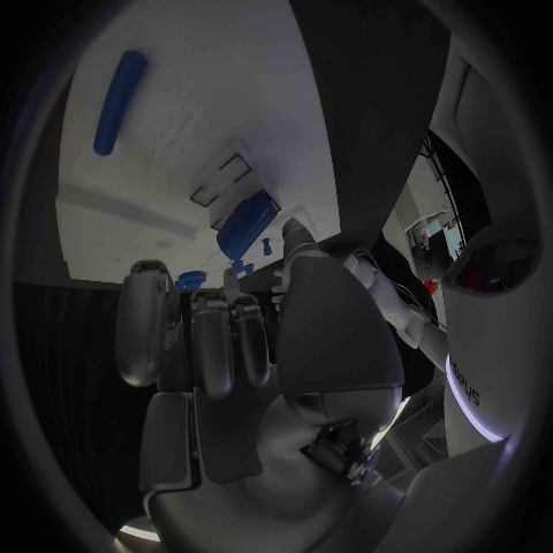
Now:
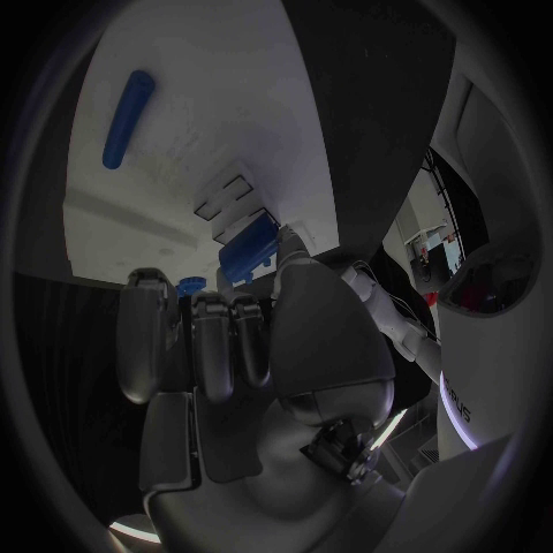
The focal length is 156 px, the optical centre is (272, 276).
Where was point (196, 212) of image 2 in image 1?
[192, 198]
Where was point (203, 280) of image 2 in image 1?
[203, 274]
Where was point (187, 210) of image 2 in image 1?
[183, 198]
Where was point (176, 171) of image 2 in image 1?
[171, 155]
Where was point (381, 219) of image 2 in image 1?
[383, 203]
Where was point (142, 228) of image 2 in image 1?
[137, 220]
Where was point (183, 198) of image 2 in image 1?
[179, 185]
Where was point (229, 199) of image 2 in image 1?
[227, 182]
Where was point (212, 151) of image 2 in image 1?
[208, 131]
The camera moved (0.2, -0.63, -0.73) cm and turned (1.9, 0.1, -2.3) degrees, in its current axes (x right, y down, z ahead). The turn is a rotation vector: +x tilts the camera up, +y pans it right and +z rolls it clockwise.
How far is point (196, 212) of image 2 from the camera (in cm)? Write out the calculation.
In image 1: (192, 198)
Lens distortion: too large to triangulate
Depth by eye ≈ 12.5 cm
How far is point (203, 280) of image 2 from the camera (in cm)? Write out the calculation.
In image 1: (203, 274)
Lens distortion: small
Without the rotation = (203, 274) rotated by (-1.9, -0.1, 2.3) degrees = (203, 276)
Shift in y = 276 - 280 = -4 px, too small to triangulate
Depth by eye ≈ 31.6 cm
